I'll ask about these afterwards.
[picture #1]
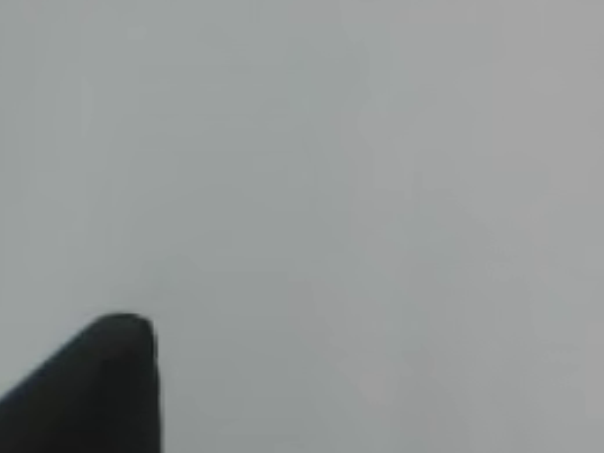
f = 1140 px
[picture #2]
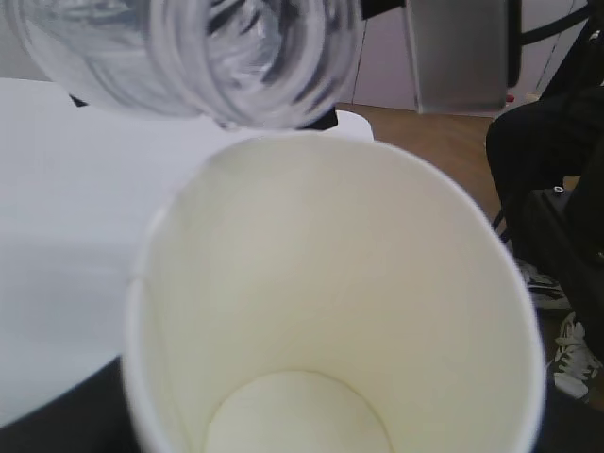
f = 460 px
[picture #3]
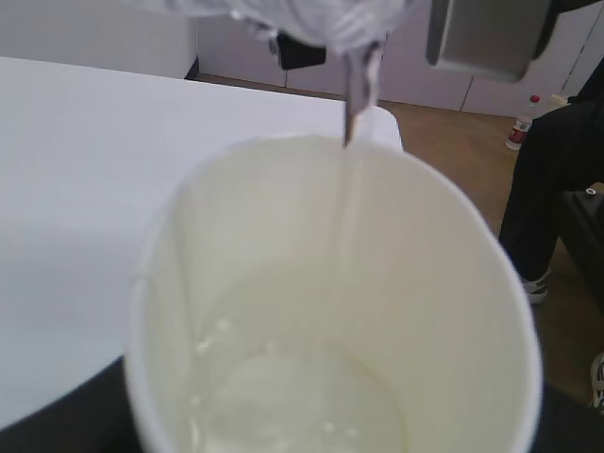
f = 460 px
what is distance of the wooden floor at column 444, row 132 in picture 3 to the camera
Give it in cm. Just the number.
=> 203.6
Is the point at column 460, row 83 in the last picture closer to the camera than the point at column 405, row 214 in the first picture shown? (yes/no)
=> no
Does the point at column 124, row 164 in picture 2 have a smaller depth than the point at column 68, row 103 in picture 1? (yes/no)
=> yes
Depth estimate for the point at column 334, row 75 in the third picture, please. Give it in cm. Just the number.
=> 214.9
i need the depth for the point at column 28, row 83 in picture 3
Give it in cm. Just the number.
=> 44.6
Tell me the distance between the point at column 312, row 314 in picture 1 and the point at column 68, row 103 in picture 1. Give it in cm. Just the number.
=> 13.3
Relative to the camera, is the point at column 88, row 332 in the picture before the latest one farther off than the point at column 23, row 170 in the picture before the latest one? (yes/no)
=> no
